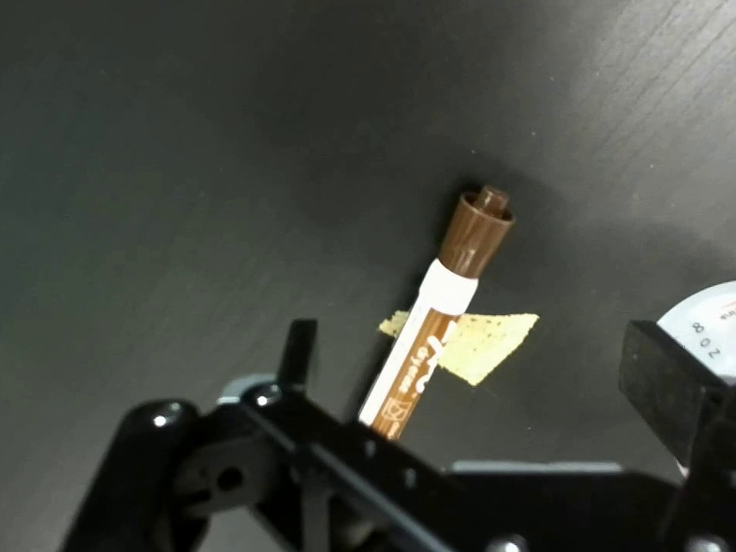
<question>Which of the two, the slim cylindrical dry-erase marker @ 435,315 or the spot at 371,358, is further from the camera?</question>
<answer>Probably the spot at 371,358.</answer>
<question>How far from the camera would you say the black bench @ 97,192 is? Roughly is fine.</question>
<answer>Roughly 18cm from the viewpoint.</answer>
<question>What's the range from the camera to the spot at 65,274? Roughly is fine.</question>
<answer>19cm, roughly.</answer>
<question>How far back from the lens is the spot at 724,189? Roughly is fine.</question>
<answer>Maybe 19cm.</answer>
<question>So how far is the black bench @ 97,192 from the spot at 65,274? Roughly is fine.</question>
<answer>My estimate is 3cm.</answer>
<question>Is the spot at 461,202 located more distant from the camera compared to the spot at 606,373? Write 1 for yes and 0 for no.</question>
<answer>0</answer>
